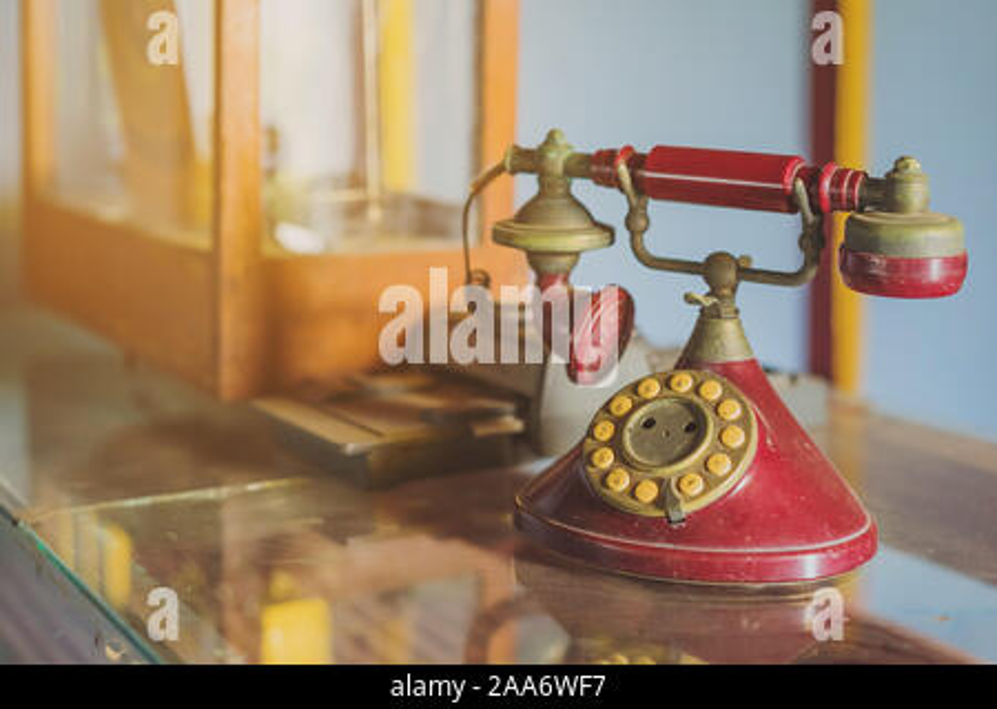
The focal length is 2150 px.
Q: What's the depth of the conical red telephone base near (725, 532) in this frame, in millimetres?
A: 999 millimetres
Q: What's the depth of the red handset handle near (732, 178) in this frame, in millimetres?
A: 1042 millimetres
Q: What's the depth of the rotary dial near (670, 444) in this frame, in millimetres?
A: 1018 millimetres
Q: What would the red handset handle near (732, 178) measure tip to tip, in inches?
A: 5.2 inches
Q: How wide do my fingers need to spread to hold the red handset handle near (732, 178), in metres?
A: 0.026 metres
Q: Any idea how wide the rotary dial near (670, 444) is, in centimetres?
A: 8.3 centimetres
